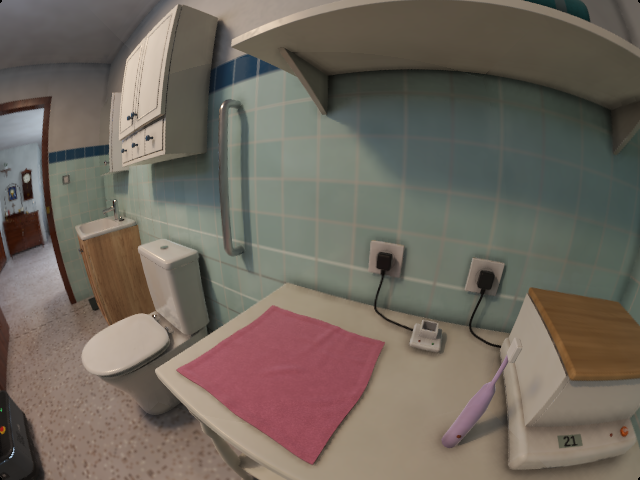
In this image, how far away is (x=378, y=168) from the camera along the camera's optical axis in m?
0.53

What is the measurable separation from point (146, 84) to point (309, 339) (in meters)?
1.03

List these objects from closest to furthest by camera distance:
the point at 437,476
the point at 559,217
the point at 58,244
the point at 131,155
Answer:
the point at 437,476 < the point at 559,217 < the point at 131,155 < the point at 58,244

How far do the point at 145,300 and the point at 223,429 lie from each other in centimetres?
164.8

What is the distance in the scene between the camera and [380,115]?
19.27 inches

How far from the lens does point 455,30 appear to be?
8.97 inches

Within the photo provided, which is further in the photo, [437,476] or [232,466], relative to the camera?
[232,466]

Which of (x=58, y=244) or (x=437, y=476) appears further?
(x=58, y=244)

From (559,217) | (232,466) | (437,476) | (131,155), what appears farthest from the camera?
(131,155)

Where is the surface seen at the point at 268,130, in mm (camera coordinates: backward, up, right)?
(-641, 320, -151)

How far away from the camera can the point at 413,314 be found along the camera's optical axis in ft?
1.89

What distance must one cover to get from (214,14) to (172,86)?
0.45 m

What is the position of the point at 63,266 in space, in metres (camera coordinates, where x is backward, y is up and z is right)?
(-1.385, -0.263, -2.547)

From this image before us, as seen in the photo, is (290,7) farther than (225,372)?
Yes

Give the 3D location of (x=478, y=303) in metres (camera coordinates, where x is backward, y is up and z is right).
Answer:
(-0.462, -0.148, 0.370)

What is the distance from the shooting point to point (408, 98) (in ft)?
1.47

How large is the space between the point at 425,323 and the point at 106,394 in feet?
5.56

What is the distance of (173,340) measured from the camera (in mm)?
895

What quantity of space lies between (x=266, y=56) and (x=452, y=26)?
1.185 ft

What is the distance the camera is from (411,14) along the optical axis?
0.22 m

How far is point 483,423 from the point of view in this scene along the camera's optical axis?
24.4cm

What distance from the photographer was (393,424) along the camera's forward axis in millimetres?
281

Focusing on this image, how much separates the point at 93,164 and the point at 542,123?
307.3 cm
